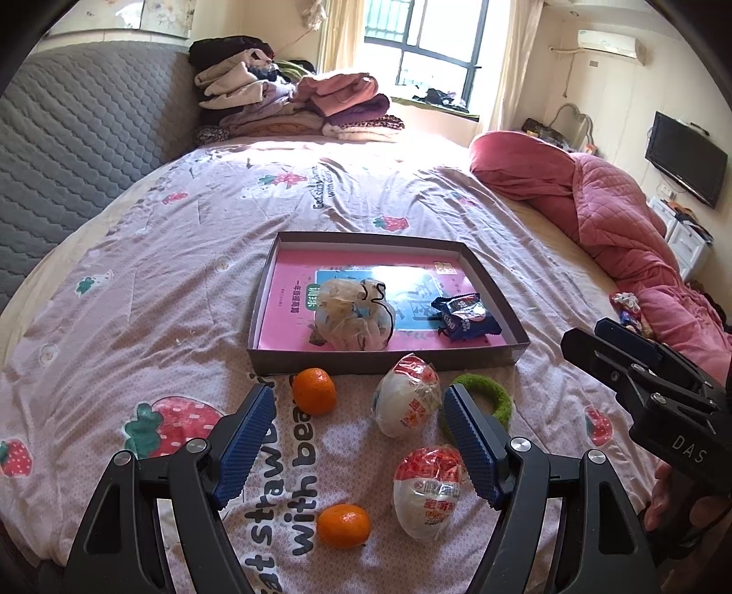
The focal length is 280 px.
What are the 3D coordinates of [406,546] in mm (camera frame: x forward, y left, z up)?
(157, -34, -176)

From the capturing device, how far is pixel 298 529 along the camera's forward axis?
16.2 cm

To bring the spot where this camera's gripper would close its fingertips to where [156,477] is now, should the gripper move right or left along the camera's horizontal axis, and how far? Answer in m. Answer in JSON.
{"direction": "left", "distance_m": 0.060}

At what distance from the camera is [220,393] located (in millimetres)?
233

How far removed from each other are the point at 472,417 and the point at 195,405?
0.766 feet

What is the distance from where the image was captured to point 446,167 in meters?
0.790

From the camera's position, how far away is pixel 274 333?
11.42 inches

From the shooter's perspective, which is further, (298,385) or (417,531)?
(298,385)

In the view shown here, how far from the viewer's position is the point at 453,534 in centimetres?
16.5

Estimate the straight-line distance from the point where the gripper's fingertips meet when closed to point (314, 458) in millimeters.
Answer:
116

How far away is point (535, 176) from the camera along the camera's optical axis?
715 mm

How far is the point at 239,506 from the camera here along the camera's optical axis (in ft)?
0.536

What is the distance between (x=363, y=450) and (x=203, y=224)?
456mm

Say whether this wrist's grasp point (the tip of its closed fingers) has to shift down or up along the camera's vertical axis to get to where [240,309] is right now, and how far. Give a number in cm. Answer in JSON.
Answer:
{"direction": "up", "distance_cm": 3.9}

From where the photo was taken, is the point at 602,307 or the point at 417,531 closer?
the point at 417,531

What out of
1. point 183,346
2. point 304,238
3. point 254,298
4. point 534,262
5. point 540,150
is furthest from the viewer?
point 540,150

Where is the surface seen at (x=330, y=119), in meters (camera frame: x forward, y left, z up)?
(1.029, 0.140, 0.855)

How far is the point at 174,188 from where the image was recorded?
1.755 feet

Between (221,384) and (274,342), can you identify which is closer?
(221,384)

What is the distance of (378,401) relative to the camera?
20.9cm

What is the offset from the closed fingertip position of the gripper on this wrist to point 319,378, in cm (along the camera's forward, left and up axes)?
(9.5, 3.5, -1.8)

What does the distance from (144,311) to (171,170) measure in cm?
63.1

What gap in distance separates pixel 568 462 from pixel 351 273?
349mm

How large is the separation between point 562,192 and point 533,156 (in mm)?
154

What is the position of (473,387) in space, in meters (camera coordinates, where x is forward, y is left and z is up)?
(0.254, -0.109, -0.072)

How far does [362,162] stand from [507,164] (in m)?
0.484

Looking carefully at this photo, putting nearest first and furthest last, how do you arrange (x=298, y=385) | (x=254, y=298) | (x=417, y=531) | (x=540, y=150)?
1. (x=417, y=531)
2. (x=298, y=385)
3. (x=254, y=298)
4. (x=540, y=150)
